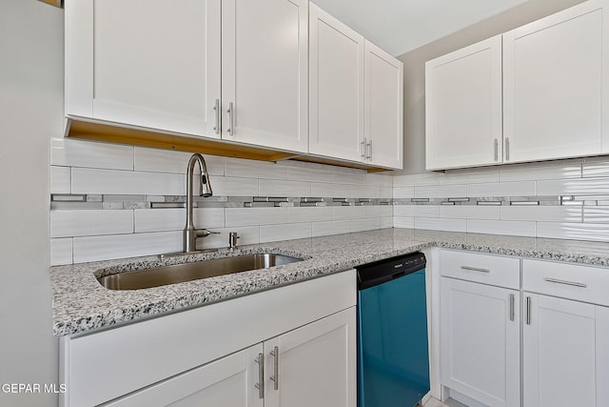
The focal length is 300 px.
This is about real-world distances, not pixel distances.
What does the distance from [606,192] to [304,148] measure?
1724 mm

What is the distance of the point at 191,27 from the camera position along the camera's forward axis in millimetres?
1114

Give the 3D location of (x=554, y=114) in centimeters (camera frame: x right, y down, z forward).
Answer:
(138, -49, 164)

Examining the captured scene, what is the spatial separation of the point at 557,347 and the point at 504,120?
49.2 inches

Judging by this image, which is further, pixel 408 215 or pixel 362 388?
pixel 408 215

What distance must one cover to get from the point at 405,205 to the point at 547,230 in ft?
3.19

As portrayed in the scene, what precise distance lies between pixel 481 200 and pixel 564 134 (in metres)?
0.65

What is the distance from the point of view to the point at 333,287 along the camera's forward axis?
117cm

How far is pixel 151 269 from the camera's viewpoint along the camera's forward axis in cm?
120

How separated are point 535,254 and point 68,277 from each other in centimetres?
191

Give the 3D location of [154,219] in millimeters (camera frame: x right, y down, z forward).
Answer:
(-668, 72, 1316)

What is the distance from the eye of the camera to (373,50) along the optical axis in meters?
1.92

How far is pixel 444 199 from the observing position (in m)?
2.33

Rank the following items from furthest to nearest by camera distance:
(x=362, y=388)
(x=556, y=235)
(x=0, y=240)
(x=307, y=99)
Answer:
1. (x=556, y=235)
2. (x=307, y=99)
3. (x=362, y=388)
4. (x=0, y=240)

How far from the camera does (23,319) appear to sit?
1.04m

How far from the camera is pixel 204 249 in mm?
1445

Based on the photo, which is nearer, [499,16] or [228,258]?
[228,258]

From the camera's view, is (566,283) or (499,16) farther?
(499,16)

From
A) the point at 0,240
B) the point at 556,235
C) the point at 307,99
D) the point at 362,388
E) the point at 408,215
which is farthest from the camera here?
the point at 408,215

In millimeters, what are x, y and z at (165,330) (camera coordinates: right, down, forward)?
(-352, 320, 746)

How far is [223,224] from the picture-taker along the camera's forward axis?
60.1 inches

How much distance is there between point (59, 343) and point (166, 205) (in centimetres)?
63

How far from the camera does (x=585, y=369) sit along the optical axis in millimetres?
1279
